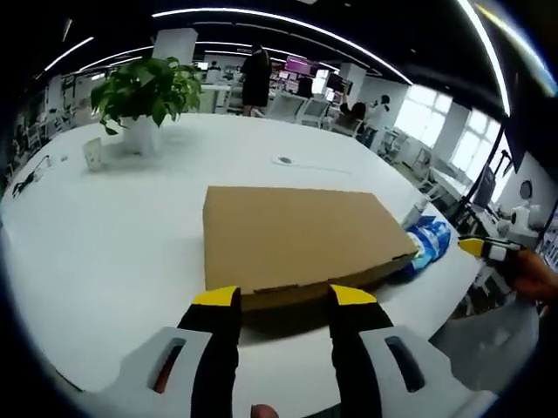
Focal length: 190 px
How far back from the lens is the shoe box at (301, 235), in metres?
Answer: roughly 0.194 m
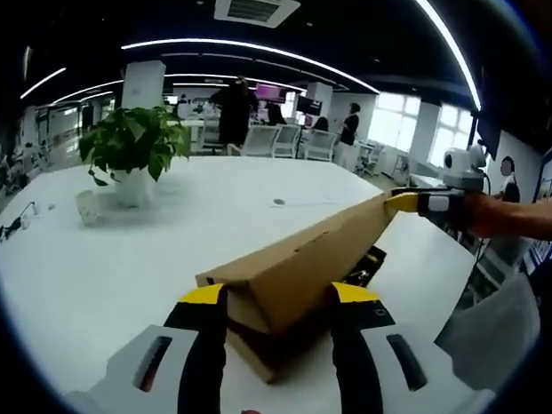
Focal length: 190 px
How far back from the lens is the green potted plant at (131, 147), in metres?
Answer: roughly 0.341 m
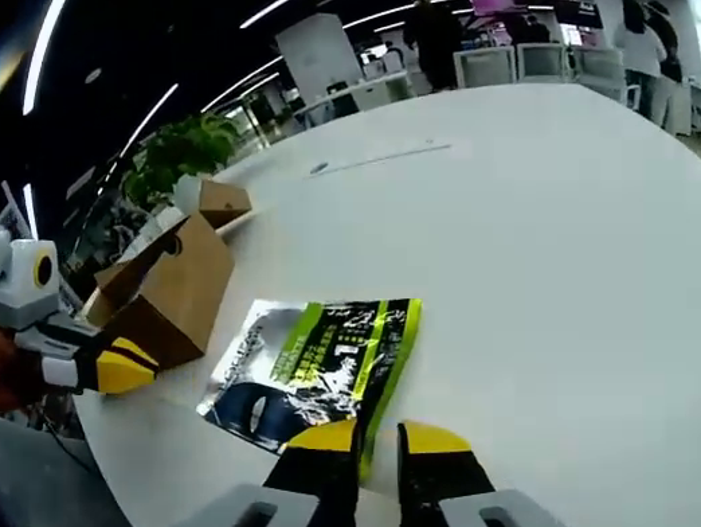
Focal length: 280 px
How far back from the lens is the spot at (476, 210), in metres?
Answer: roughly 0.234 m
